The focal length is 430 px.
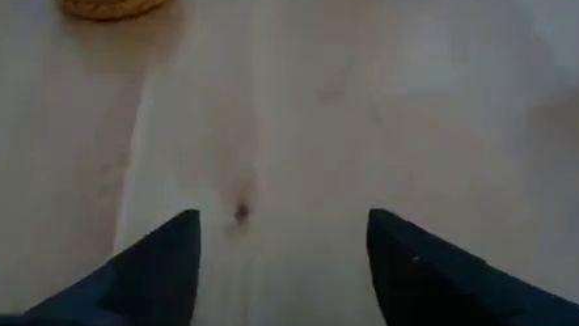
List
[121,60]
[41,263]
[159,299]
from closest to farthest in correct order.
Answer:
[159,299] → [41,263] → [121,60]

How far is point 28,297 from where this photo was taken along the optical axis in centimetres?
10.7

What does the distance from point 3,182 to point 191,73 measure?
7.8 centimetres

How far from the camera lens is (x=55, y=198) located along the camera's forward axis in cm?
12.6

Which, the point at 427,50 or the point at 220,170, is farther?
the point at 427,50

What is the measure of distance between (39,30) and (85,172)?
86 millimetres

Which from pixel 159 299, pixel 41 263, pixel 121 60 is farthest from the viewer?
pixel 121 60

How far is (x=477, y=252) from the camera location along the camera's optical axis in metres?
0.13

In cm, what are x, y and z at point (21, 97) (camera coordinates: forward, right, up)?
(15.1, -10.2, 2.5)

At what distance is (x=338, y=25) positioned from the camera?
19.2cm

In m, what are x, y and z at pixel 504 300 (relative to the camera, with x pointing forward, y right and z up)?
(0.066, 0.031, -0.020)

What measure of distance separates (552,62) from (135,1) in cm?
18.1

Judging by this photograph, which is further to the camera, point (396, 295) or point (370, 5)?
point (370, 5)

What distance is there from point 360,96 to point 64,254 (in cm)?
11.7

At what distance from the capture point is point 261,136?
149mm

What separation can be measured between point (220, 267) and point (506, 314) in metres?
0.07

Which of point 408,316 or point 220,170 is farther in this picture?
point 220,170

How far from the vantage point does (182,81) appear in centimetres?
16.3

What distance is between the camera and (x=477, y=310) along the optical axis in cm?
6.5

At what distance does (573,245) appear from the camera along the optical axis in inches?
5.24

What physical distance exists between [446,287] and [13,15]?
0.677ft

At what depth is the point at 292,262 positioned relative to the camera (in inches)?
4.77

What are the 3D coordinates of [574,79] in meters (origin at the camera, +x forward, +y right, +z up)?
(0.182, 0.113, 0.034)
